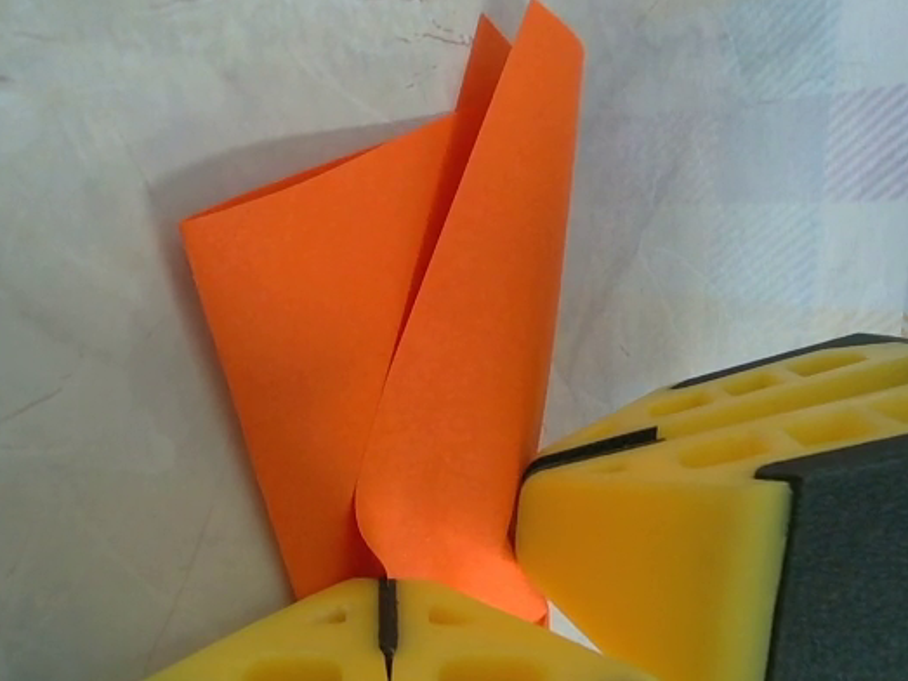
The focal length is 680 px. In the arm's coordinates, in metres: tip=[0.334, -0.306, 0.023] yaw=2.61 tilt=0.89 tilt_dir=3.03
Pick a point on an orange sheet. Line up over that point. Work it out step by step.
Orange sheet: at (381, 287)
Going straight down, the gripper lands at: (365, 607)
Error right in the image: about -0.001 m
Error up in the image: about 0.045 m
Image right, in the arm's axes = (cos(yaw), sin(yaw)) = (cos(2.61), sin(2.61)) = (-0.862, 0.507)
Image up, in the arm's axes = (-sin(yaw), cos(yaw)) = (-0.507, -0.862)
Move = error right * image right + error up * image up = -0.001 * (-0.862, 0.507) + 0.045 * (-0.507, -0.862) = (-0.022, -0.039) m
Goal = tip + move = (0.334, -0.306) + (-0.022, -0.039) = (0.312, -0.345) m
Distance to move = sqrt((-0.022)^2 + (-0.039)^2) = 0.045 m
Lined up before moving (within 0.02 m)? 0.045 >= 0.02, so no
